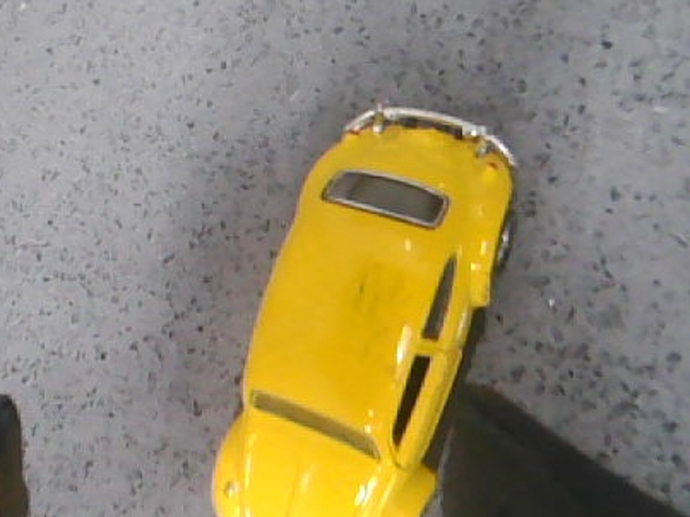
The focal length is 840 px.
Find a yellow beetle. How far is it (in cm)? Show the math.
Position in the image: (394, 247)
Edge pixels: (259, 313), (455, 373)
Size in the image = √((455 - 259)² + (373 - 313)²) = 205 px
Actual size ≈ 4.4 cm
Distance = focal length · actual size / size in the image = 840 · 4.4 / 205 = 18.0 cm
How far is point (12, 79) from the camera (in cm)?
26.2
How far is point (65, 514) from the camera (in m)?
0.235
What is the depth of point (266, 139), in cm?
22.5
